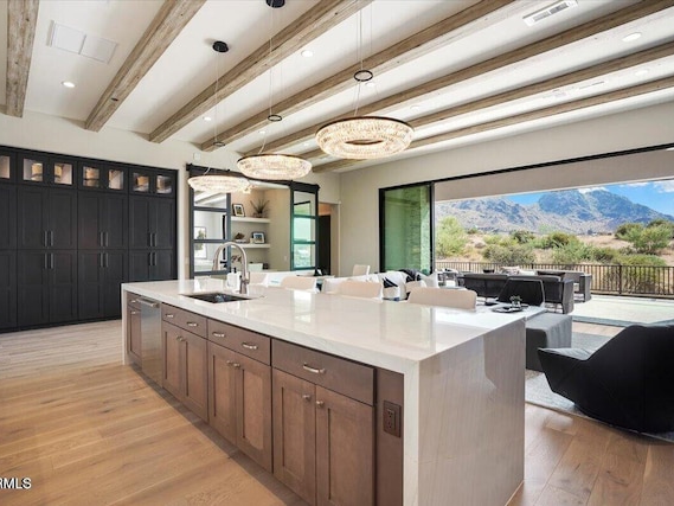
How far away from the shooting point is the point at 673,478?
6.37ft

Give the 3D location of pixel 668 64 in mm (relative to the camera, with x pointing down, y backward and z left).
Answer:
(-2040, -4058, -3585)

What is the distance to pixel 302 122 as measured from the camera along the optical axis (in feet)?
19.4

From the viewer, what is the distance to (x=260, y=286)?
3.26 meters

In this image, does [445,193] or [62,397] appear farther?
[445,193]

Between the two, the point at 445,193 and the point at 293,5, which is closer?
the point at 293,5

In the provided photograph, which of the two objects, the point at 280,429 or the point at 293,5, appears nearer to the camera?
the point at 280,429

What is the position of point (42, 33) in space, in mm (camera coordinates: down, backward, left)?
(-2101, -3378, 2831)

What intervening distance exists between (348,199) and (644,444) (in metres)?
7.72

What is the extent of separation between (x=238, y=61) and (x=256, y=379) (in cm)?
354

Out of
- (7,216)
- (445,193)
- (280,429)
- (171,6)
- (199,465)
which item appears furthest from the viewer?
(445,193)

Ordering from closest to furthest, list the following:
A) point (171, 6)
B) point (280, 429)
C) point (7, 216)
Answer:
point (280, 429) < point (171, 6) < point (7, 216)

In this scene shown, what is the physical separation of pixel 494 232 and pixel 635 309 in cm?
666

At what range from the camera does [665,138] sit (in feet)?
16.9

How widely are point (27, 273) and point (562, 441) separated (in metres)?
6.67

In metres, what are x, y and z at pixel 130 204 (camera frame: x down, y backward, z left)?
(-0.84, -6.14, 3.57)

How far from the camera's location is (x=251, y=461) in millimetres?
2027

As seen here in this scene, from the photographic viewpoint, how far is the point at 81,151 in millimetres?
5632

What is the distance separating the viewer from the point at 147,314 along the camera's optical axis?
3084 mm

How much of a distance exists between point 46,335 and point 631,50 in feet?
25.8

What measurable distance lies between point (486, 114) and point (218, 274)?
18.4 feet

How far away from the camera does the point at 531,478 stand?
193 cm

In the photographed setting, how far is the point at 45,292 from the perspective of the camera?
5334 millimetres
